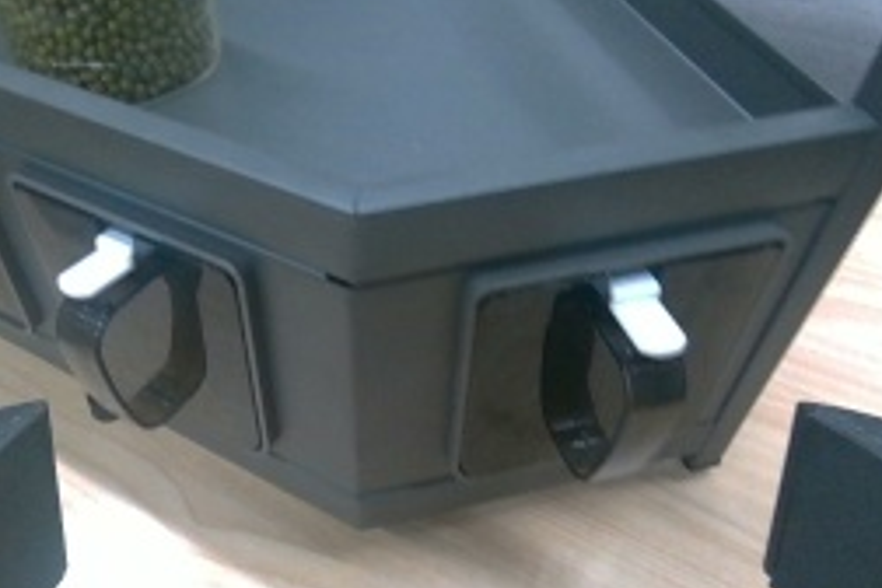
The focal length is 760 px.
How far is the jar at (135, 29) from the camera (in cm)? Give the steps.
Physical span ≈ 5.4 cm
Edges: (5, 29), (215, 29)
Apparent span = 215 - 5 = 210 px
Depth = focal length × physical span / apparent span = 760 × 5.4 / 210 = 19.5 cm
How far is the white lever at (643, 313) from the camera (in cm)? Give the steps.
Physical span ≈ 2.1 cm
Edges: (624, 275), (666, 359)
Apparent span = √((666 - 624)² + (359 - 275)²) = 94 px
Depth = focal length × physical span / apparent span = 760 × 2.1 / 94 = 17.0 cm
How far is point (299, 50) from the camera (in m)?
0.224
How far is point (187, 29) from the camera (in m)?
0.200
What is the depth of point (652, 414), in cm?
16.7
